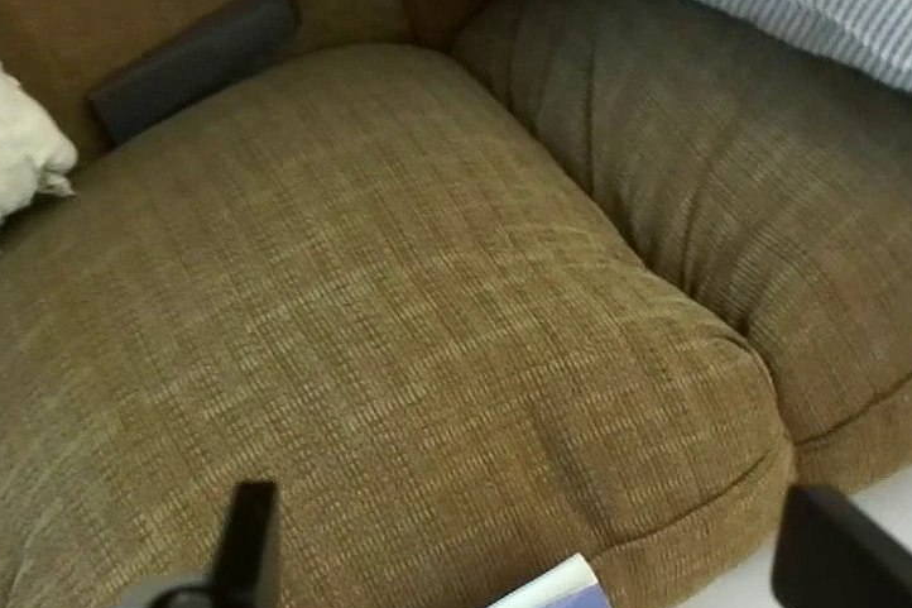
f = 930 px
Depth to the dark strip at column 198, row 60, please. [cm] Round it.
73 centimeters.
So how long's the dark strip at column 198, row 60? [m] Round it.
0.19 meters.
